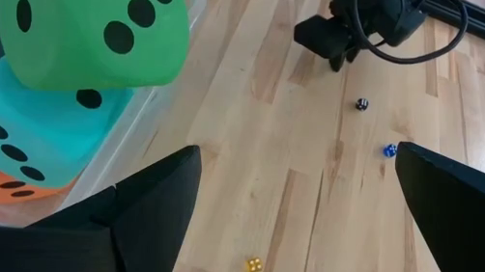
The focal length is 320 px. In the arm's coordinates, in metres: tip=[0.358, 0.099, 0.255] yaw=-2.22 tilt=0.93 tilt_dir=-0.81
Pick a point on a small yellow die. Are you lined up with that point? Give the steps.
Small yellow die: at (253, 263)
Spot straight below the gripper: (233, 256)
Gap right in the image ≈ 0.022 m
Gap up in the image ≈ -0.007 m
Image right, in the arm's axes = (cos(yaw), sin(yaw)) = (cos(-2.22), sin(-2.22)) = (-0.605, -0.797)
Image up, in the arm's axes = (-sin(yaw), cos(yaw)) = (0.797, -0.605)
Move = gap right · image right + gap up · image up = 0.022 · (-0.605, -0.797) + (-0.007) · (0.797, -0.605) = (-0.019, -0.013) m
Goal = tip + move = (0.358, 0.099) + (-0.019, -0.013) = (0.339, 0.086) m
Distance to move = √((-0.019)² + (-0.013)²) = 0.023 m
Lined up (within 0.02 m)? 0.023 ≥ 0.02, so no
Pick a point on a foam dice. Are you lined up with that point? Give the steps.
Foam dice: at (92, 13)
Spot straight below the gripper: (233, 256)
Gap right in the image ≈ -0.095 m
Gap up in the image ≈ 0.072 m
Image right, in the arm's axes = (cos(yaw), sin(yaw)) = (cos(-2.22), sin(-2.22)) = (-0.605, -0.797)
Image up, in the arm's axes = (-sin(yaw), cos(yaw)) = (0.797, -0.605)
Move = gap right · image right + gap up · image up = -0.095 · (-0.605, -0.797) + 0.072 · (0.797, -0.605) = (0.115, 0.032) m
Goal = tip + move = (0.358, 0.099) + (0.115, 0.032) = (0.473, 0.131) m
Distance to move = √(0.115² + 0.032²) = 0.119 m
Lined up (within 0.02 m)? 0.119 ≥ 0.02, so no
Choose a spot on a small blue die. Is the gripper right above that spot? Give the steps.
Small blue die: at (388, 152)
Spot straight below the gripper: (233, 256)
Gap right in the image ≈ 0.208 m
Gap up in the image ≈ 0.138 m
Image right, in the arm's axes = (cos(yaw), sin(yaw)) = (cos(-2.22), sin(-2.22)) = (-0.605, -0.797)
Image up, in the arm's axes = (-sin(yaw), cos(yaw)) = (0.797, -0.605)
Move = gap right · image right + gap up · image up = 0.208 · (-0.605, -0.797) + 0.138 · (0.797, -0.605) = (-0.016, -0.249) m
Goal = tip + move = (0.358, 0.099) + (-0.016, -0.249) = (0.342, -0.150) m
Distance to move = √((-0.016)² + (-0.249)²) = 0.250 m
Lined up (within 0.02 m)? 0.250 ≥ 0.02, so no
